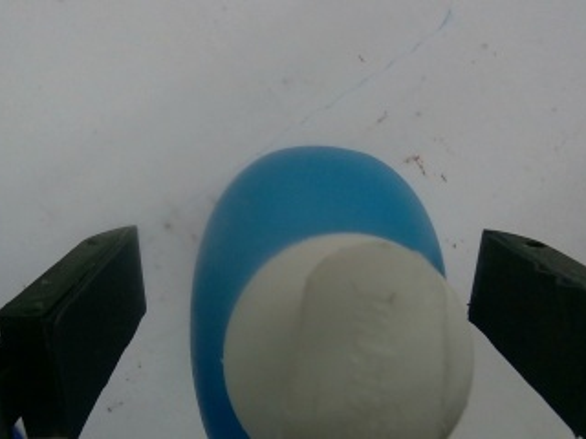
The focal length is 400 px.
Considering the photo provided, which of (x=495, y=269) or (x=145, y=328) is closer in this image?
(x=495, y=269)

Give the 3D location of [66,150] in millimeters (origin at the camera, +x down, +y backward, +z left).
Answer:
(-42, -232, 138)

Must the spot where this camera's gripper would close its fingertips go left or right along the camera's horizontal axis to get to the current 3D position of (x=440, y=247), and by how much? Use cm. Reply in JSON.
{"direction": "right", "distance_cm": 8.6}

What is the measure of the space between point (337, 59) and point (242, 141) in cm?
7.7

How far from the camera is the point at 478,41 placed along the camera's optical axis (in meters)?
0.252

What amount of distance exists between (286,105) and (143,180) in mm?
98

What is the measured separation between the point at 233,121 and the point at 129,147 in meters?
0.065

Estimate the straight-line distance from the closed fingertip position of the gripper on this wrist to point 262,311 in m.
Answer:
0.064

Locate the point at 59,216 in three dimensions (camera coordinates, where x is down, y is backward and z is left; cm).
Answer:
(-0.2, -23.1, 14.2)

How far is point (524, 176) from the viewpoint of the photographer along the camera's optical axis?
251 mm

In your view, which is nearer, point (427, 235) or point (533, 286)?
point (533, 286)

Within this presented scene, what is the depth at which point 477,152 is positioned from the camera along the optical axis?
249 mm

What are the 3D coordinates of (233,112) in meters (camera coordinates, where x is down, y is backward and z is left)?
(-0.065, -0.240, 0.037)

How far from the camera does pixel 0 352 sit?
5.9 cm

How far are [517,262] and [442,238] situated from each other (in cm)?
16.6

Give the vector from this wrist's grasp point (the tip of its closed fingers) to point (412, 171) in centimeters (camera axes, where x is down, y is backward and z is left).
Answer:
(-3.7, -13.2, -7.0)

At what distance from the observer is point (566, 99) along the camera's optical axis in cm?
25.5

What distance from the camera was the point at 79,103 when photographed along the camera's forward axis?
9.19 inches

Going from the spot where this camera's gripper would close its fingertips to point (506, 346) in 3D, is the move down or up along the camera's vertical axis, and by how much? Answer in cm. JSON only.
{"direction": "down", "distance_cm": 2.0}

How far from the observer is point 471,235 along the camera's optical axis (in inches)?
9.74

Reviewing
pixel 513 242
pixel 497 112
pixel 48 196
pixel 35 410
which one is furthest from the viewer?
pixel 497 112

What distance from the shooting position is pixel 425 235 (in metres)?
0.238

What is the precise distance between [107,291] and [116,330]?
0.41 inches

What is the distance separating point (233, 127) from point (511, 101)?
0.562ft

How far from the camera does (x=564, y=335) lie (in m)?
0.074

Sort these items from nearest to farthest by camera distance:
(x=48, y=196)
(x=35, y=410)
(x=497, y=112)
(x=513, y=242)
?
(x=35, y=410) < (x=513, y=242) < (x=48, y=196) < (x=497, y=112)
